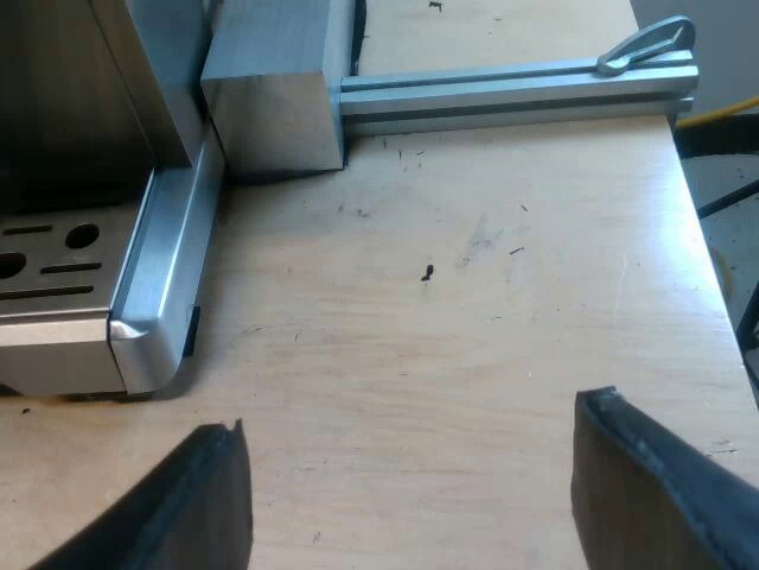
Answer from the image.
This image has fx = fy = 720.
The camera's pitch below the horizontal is 50°.
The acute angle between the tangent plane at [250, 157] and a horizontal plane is 89°.
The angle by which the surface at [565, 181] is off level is 0°.
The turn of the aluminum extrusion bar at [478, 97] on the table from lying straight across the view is 2°.
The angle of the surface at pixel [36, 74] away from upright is 1°.
